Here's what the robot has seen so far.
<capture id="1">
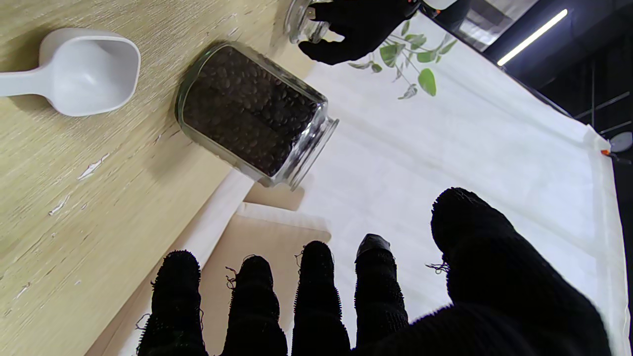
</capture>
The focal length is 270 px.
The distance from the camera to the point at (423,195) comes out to 28.2 inches.
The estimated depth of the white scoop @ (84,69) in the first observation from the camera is 5.4 inches.
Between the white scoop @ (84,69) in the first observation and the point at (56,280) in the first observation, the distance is 8.6 inches.
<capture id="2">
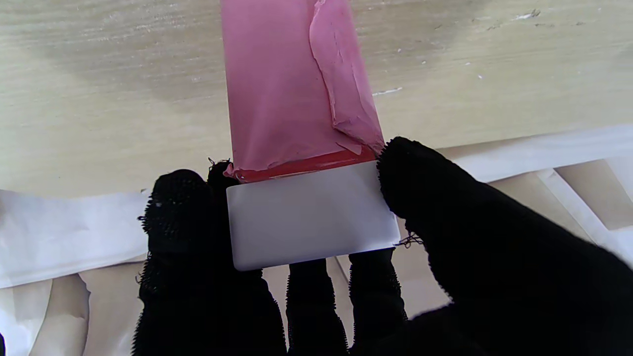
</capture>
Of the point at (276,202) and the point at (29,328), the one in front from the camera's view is the point at (276,202).
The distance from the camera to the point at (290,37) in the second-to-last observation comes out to 16.0 inches.
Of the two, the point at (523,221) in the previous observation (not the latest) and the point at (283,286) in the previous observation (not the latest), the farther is the point at (523,221) in the previous observation (not the latest).
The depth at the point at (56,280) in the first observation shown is 9.6 inches.
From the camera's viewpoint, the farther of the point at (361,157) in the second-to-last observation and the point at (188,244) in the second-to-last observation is the point at (361,157) in the second-to-last observation.
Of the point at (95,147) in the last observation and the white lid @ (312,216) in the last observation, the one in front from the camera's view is the white lid @ (312,216) in the last observation.
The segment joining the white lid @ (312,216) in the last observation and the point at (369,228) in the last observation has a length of 0.8 inches.
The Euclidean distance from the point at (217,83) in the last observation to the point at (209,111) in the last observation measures 1.9 inches.
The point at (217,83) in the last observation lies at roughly 8.6 inches from the camera.
